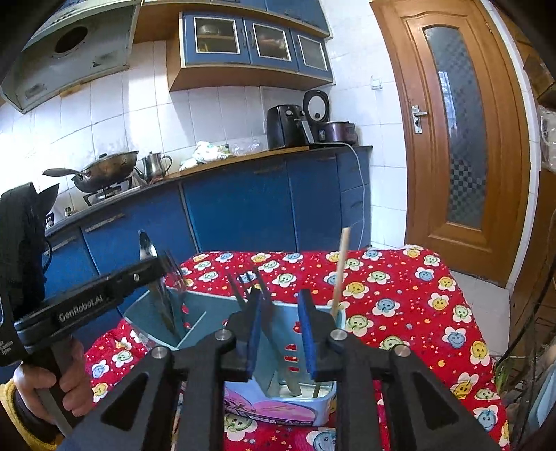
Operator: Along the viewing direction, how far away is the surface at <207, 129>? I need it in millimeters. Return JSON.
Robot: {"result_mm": 1097}
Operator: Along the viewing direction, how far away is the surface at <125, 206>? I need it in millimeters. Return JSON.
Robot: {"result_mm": 539}
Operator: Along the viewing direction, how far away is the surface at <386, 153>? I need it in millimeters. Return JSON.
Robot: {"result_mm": 1213}
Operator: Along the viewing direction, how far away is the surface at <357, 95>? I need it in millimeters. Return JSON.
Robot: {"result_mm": 1162}
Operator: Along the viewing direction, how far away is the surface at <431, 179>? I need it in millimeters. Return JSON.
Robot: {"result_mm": 1017}
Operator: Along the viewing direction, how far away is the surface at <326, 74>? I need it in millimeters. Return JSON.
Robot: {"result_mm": 1165}
